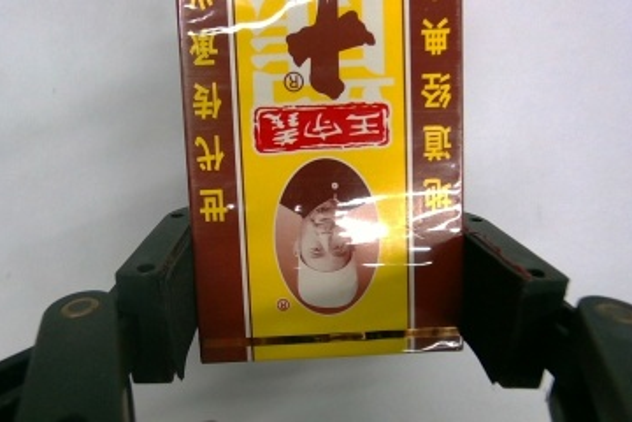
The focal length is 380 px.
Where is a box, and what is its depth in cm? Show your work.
Position in the image: (325, 176)
Endpoints: (188, 181), (460, 181)
Apparent span = 460 - 188 = 272 px
Physical span ≈ 5.6 cm
Distance = focal length · physical span / apparent span = 380 · 5.6 / 272 = 7.8 cm
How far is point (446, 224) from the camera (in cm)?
8.0
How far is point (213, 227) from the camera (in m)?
0.081
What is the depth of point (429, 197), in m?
0.079
